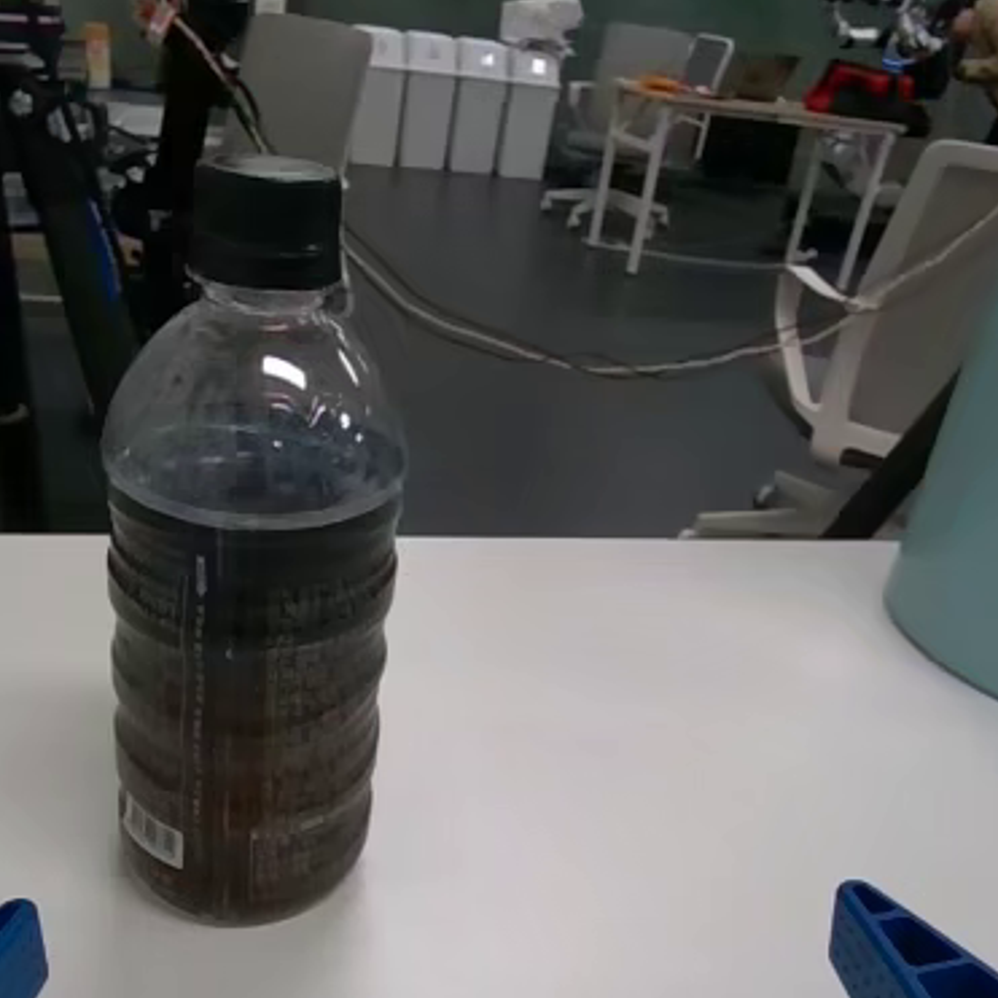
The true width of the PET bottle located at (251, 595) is 6.4 centimeters.
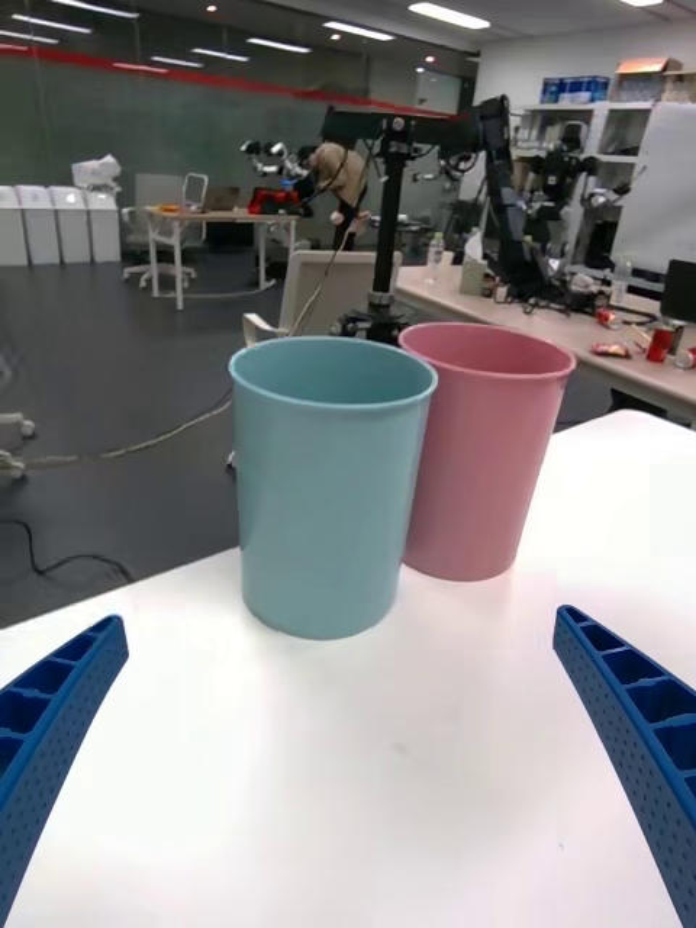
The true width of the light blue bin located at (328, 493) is 14.5 centimeters.
